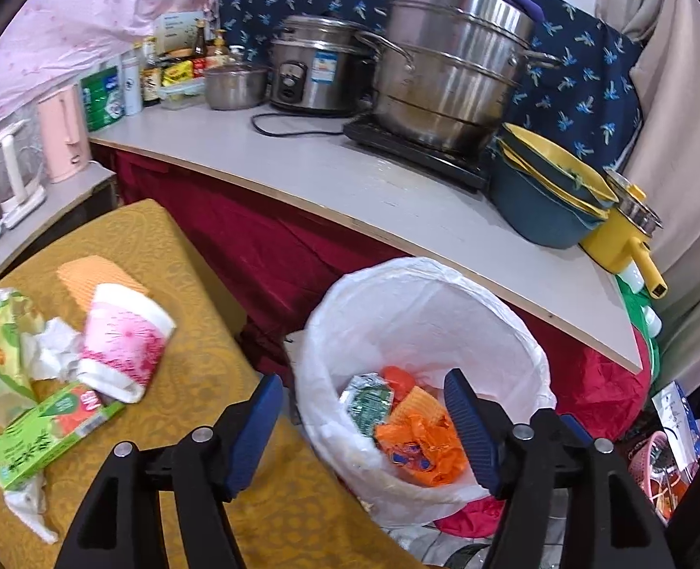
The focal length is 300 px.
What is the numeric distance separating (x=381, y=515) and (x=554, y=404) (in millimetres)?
205

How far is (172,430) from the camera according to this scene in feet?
0.615

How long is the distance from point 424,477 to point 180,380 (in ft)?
0.862

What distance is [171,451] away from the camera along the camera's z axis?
0.068m

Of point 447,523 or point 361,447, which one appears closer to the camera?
point 361,447

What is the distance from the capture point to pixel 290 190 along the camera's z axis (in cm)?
38.6

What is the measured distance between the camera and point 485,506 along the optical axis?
565mm

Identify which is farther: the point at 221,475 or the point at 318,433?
the point at 318,433

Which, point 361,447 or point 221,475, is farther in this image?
point 361,447

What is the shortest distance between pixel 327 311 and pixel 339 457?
122mm

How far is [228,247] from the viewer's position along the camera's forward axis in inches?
26.38

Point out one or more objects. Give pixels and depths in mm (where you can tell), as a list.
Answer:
- bin [530,349]: 284 mm
- carton [48,434]

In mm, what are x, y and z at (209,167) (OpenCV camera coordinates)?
(-225, -188, 412)

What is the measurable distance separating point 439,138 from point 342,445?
49.3cm

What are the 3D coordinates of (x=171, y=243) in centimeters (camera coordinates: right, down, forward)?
(-22.8, -5.4, 33.0)

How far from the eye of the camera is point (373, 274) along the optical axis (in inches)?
11.80

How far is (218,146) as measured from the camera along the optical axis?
1.544ft

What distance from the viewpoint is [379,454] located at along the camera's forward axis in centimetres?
19.0
